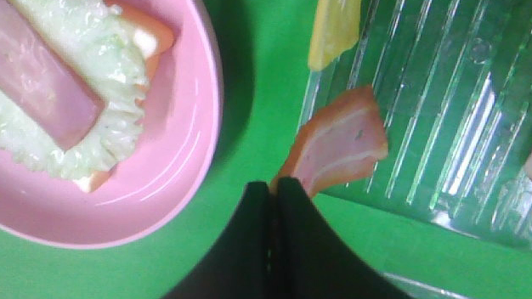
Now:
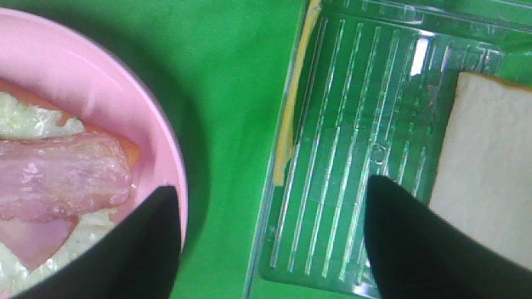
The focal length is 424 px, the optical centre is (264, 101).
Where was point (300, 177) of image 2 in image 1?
[366, 77]
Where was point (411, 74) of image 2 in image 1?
out of view
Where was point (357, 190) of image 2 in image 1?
[443, 97]
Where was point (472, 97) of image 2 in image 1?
out of view
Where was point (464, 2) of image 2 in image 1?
out of view
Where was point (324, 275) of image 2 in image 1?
[387, 195]
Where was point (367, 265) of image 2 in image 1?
[443, 189]
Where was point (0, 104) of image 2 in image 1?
out of view
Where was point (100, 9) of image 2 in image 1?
out of view
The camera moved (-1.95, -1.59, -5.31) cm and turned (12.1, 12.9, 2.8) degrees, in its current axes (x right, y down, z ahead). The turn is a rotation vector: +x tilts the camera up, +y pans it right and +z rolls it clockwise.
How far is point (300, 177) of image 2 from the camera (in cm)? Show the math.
Same point in image 1: (366, 77)
Lens distortion: small
Without the rotation = (366, 77) rotated by (-12.1, -12.9, -2.8) degrees = (270, 164)
Parallax in x = 270 − 300 = -30 px
Pixels from centre = 270 − 264 = 6 px
Depth = (focal length × move right − pixels from centre × move ahead) ÷ parallax = (424 × (-1.95) − 6 × (-5.31)) ÷ (-30) = (-826.8 − (-31.86)) ÷ (-30) = -794.94 ÷ (-30) = 26.5 cm
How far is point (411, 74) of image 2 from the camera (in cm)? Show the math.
Same point in image 1: out of view, so can't triangulate
Estimated depth ≈ 25.4 cm
